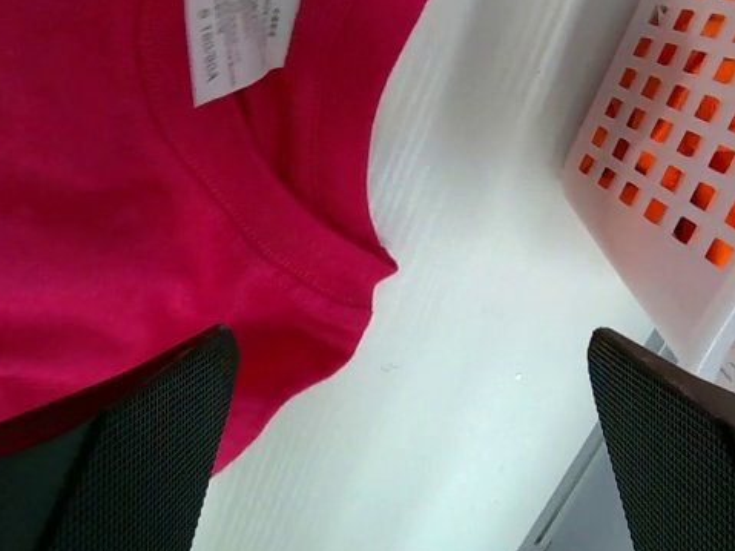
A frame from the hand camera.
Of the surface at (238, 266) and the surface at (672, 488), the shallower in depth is the surface at (672, 488).
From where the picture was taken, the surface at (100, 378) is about 19.7 centimetres away.
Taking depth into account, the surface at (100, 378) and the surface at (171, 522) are 9.6 centimetres apart.
